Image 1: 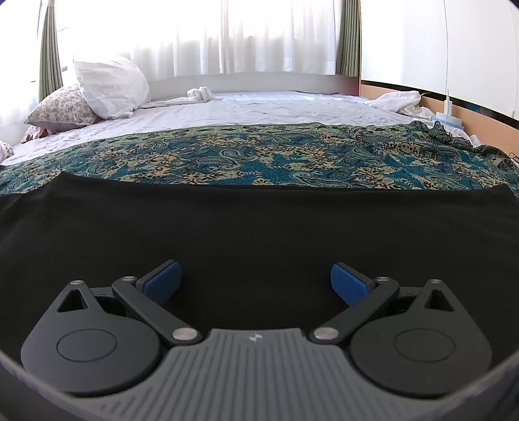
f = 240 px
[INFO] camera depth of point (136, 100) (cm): 100.6
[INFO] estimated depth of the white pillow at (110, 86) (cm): 82.4
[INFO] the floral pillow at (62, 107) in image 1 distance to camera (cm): 76.7
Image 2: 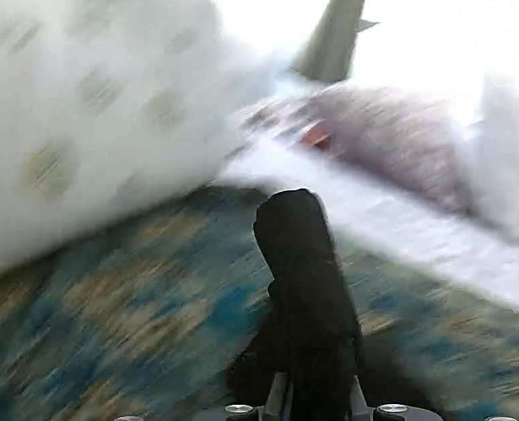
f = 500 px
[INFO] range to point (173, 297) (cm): 34.1
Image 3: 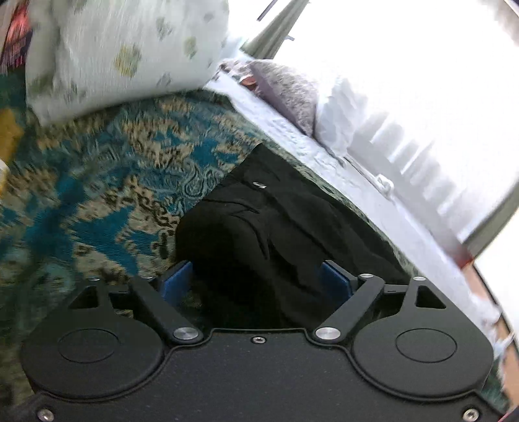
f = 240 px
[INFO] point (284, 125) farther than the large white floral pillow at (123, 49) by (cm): 61.7
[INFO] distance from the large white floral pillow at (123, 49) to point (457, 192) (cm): 197.7
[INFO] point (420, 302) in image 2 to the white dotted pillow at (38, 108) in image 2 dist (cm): 37.1
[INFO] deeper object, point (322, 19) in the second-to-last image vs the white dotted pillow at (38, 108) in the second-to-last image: point (322, 19) in the second-to-last image
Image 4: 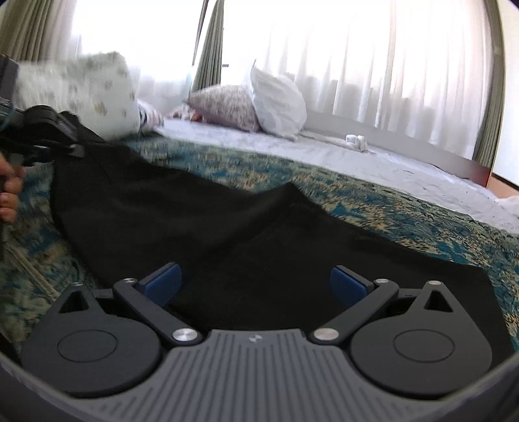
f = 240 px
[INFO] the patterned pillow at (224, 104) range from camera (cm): 109.5
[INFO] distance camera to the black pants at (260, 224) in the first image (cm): 17.6
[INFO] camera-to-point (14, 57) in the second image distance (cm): 30.8
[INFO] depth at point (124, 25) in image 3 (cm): 17.8
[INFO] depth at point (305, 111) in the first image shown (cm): 70.6
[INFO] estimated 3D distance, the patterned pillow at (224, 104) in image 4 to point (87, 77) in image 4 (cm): 69.3
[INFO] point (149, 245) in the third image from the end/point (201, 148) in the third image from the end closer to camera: point (149, 245) in the third image from the end
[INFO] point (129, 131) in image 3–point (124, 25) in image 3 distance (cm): 12.7
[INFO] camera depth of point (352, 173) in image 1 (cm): 29.5
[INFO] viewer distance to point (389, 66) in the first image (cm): 105.4
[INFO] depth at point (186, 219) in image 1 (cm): 18.0
